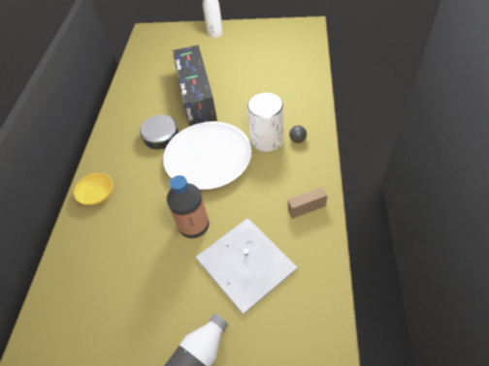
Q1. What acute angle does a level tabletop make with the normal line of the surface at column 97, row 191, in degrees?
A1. around 90 deg

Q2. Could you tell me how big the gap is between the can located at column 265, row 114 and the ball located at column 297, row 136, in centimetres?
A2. around 1.2 centimetres

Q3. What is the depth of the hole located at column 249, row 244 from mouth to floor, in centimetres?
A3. around 0.3 centimetres

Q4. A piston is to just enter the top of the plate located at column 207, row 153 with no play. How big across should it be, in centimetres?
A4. around 18.4 centimetres

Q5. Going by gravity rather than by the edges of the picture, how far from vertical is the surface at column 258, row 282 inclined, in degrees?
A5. around 90 deg

